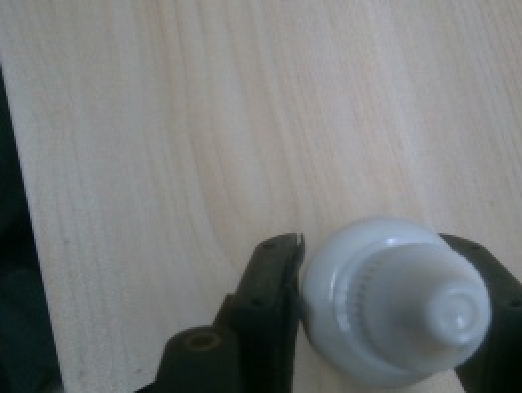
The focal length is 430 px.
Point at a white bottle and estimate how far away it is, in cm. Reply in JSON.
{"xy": [395, 294], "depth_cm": 7.2}
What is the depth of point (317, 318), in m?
0.08
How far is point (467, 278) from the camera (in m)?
0.07
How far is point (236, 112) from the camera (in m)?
0.13
